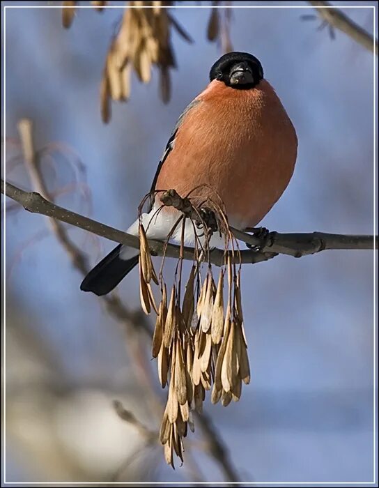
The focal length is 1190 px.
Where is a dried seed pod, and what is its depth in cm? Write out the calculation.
Position in the image: (222, 351)
Edges: (217, 388), (228, 305)
Apparent size = √((228 − 217)² + (388 − 305)²) = 84 px
Physical size ≈ 3.6 cm
Depth = focal length × physical size / apparent size = 1190 × 3.6 / 84 = 51.0 cm
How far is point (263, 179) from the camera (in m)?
0.654
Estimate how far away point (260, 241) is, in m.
0.608
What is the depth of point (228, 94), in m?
0.670
